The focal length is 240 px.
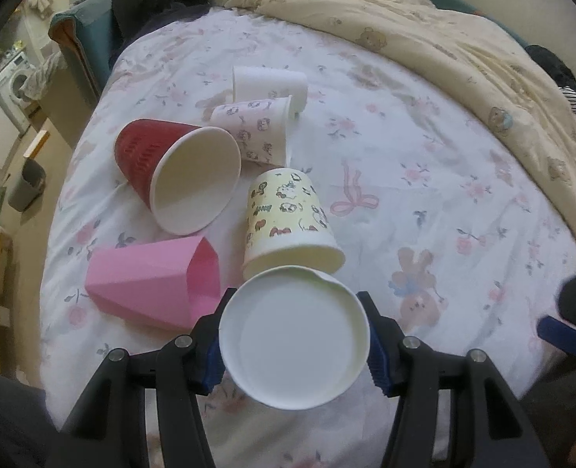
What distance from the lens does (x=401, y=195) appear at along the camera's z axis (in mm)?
227

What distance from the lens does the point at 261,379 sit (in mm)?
68

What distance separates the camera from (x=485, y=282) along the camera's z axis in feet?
0.588

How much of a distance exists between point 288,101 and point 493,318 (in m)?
0.285

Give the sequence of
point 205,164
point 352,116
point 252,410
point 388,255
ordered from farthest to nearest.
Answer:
point 352,116 → point 388,255 → point 205,164 → point 252,410

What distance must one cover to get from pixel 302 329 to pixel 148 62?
507 mm

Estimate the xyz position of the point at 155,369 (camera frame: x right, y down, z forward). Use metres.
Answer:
(-0.048, 0.048, 0.067)

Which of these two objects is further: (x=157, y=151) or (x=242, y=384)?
(x=157, y=151)

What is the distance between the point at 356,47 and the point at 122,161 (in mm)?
461

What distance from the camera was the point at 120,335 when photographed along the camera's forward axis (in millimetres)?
148

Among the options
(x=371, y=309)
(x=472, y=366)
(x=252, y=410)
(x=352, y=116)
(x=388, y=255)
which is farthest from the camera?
(x=352, y=116)

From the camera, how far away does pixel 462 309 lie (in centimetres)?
17.0

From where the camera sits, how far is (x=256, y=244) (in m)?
0.142

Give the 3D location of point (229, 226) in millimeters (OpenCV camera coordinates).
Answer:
(-50, -6, 202)

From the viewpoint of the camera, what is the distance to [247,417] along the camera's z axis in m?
0.133

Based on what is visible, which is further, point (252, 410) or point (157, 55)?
point (157, 55)

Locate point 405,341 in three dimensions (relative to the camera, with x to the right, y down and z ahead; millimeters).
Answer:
(43, 40, 74)

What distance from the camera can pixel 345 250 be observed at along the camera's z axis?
0.655 ft

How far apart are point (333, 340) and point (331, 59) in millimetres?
441

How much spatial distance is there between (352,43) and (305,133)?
328 millimetres

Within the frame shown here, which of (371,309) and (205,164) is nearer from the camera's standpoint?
(371,309)

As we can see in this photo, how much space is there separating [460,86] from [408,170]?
0.246 meters

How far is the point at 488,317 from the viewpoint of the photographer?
16.1 cm
